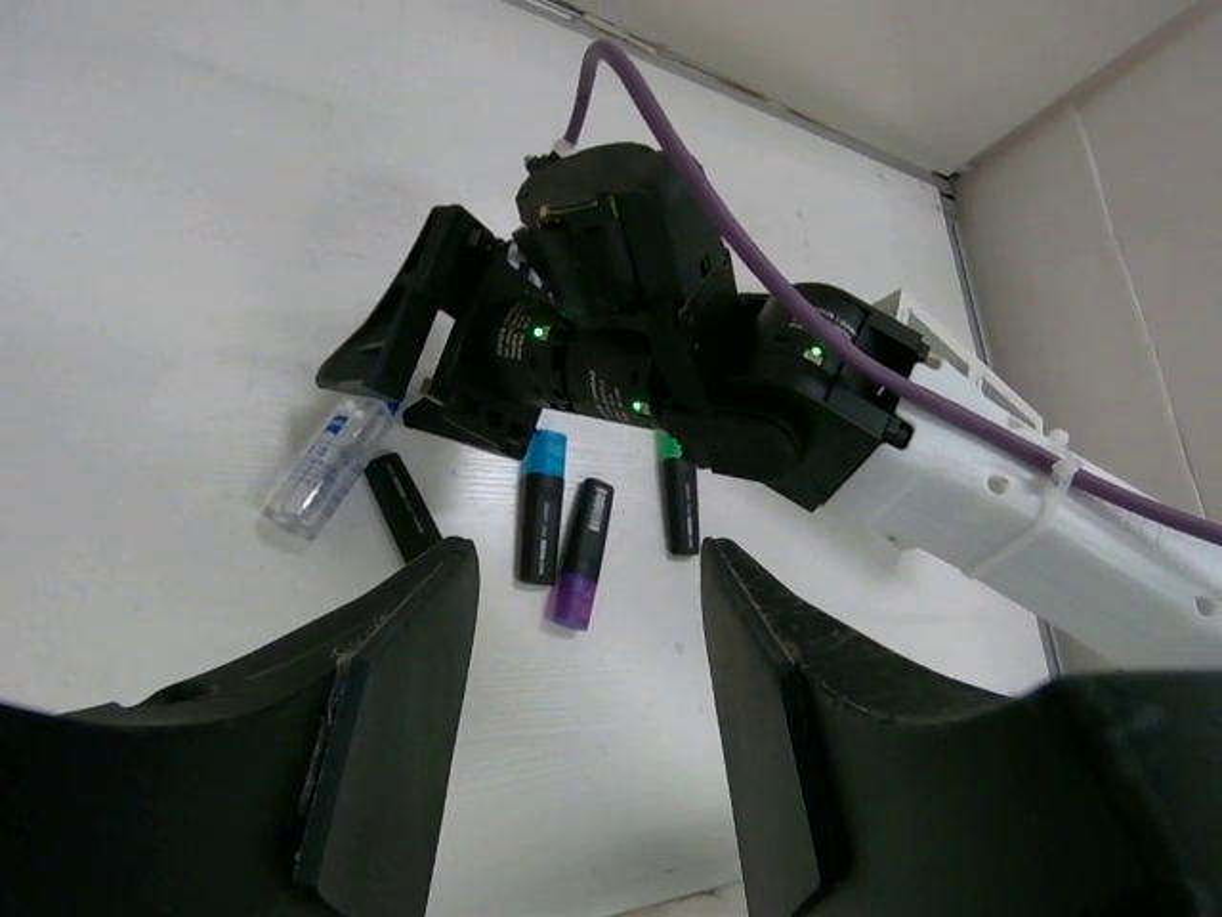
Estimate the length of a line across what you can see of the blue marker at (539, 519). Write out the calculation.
True size ≈ 10.3 cm
Endpoints: (535, 584), (545, 431)
Size in the image = sqrt((545 - 535)^2 + (584 - 431)^2) = 153 px
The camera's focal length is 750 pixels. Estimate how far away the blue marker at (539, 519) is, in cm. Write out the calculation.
Depth = focal length * true size / size in the image = 750 * 10.3 / 153 = 50.5 cm
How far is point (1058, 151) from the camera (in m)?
0.858
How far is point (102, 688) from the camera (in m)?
0.355
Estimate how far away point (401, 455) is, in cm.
46.6
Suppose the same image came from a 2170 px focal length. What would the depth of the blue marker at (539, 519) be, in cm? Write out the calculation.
Depth = focal length * true size / size in the image = 2170 * 10.3 / 153 = 146.1 cm
